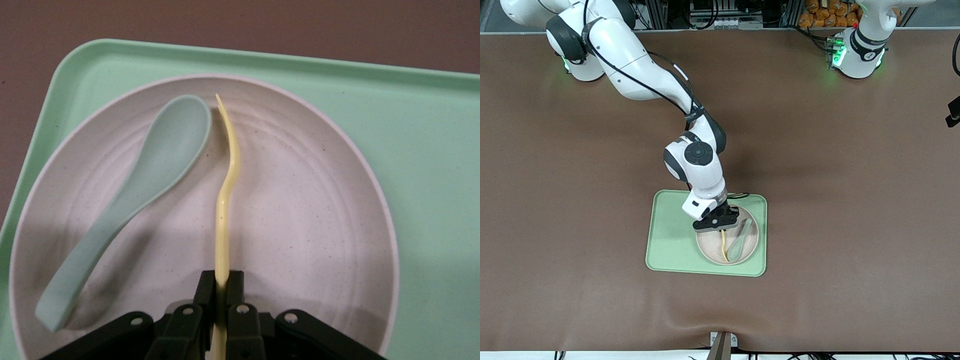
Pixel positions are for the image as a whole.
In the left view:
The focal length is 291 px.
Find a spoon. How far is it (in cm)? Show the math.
Position in the image: (135, 210)
Edge pixels: (51, 330), (201, 100)
Apparent span = √((201 - 51)² + (330 - 100)²) = 275 px
Actual span ≈ 14.2 cm
Distance = focal length · actual span / apparent span = 291 · 14.2 / 275 = 15.0 cm
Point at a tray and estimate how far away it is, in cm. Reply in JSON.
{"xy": [420, 105], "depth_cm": 17.5}
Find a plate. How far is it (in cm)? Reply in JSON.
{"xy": [315, 226], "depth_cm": 16.1}
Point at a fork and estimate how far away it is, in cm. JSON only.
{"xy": [226, 188], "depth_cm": 16.6}
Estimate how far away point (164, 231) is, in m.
0.172
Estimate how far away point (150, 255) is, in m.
0.170
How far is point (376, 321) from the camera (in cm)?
13.5
